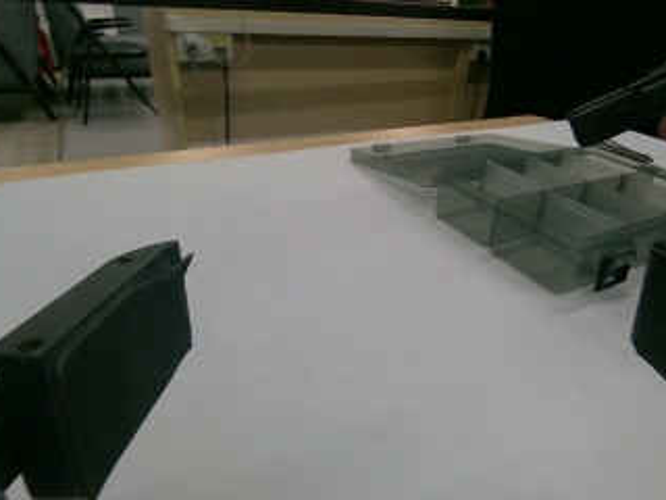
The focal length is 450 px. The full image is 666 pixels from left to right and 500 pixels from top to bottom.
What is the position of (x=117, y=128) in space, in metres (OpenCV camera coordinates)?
(-1.315, -0.747, 2.849)

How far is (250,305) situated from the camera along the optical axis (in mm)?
261

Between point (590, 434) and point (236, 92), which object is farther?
point (236, 92)

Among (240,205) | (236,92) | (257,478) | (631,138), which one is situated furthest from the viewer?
(236,92)

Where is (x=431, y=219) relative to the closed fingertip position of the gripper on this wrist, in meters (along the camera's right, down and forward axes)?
(0.063, -0.026, 0.250)

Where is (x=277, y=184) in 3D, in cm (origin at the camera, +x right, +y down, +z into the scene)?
(-4.9, -5.9, 41.1)

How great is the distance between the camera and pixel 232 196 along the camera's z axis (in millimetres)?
385

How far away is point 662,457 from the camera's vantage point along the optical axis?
0.178 metres

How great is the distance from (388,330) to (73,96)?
3.779 meters

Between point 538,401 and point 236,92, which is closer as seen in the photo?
point 538,401

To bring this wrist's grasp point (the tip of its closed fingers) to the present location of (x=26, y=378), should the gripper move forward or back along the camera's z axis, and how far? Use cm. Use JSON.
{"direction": "back", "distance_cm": 5.3}

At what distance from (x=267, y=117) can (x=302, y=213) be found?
4.500ft

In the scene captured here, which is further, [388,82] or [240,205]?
[388,82]

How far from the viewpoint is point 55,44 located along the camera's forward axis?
10.401 feet

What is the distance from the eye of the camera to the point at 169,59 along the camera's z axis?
1462 millimetres

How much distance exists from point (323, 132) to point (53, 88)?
2647 millimetres

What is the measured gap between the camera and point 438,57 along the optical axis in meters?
1.755

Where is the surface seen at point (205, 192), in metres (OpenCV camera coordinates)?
(-0.108, -0.049, 0.391)

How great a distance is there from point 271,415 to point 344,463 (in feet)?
0.126

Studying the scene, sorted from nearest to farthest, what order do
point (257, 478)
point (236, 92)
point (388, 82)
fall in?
point (257, 478), point (236, 92), point (388, 82)

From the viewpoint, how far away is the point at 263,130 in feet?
5.451

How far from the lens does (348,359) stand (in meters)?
0.225

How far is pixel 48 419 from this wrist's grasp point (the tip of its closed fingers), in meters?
0.076

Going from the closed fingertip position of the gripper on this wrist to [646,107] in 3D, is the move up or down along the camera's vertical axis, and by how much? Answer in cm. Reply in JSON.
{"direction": "up", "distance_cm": 9.2}

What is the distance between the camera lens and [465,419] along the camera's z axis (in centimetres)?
19.4

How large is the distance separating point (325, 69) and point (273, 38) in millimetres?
210

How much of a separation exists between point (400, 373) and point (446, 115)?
1.844 m
